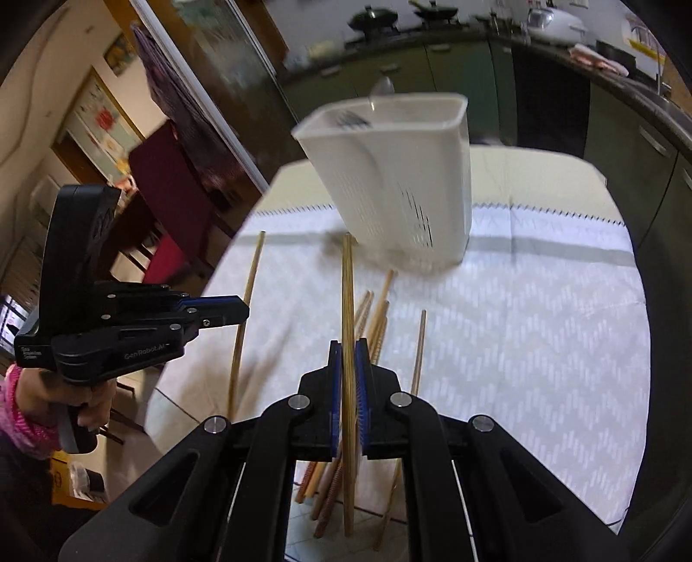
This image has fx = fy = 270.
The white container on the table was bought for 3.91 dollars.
Q1. What depth does the camera see point <324, 333> at?
A1. 26.5 centimeters

Q2. From this vantage point, how far off is point <390, 452>?
A2. 6.6 centimeters

Q3. From this vantage point, how far off is point <276, 228>?
A3. 39.5 centimeters

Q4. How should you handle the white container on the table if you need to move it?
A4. Keep it upright and grip it firmly

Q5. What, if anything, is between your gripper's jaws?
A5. A thin wooden chopstick is held upright between the jaws.

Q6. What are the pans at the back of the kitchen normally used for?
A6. Cooking food

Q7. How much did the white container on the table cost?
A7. 3.91 dollars

Q8. Camera-to-spot located at <398, 173> range?
A8. 18.3 centimeters

